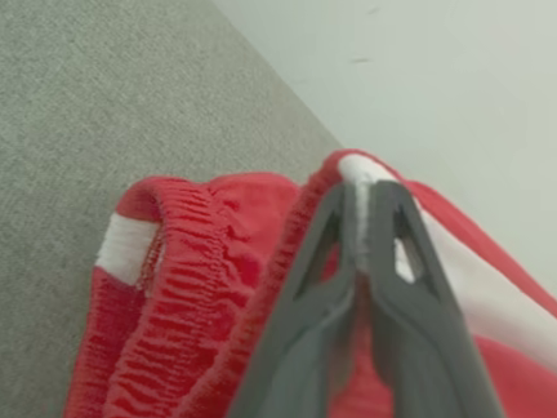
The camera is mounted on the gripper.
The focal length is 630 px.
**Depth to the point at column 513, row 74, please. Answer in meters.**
around 0.534 m

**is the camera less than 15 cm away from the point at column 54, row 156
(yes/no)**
no

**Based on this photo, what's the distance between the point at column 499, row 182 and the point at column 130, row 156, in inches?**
around 18.4 in

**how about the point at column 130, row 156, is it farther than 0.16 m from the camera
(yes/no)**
yes

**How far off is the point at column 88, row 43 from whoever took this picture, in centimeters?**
around 24.6 cm

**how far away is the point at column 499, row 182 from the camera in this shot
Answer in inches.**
around 24.0 in

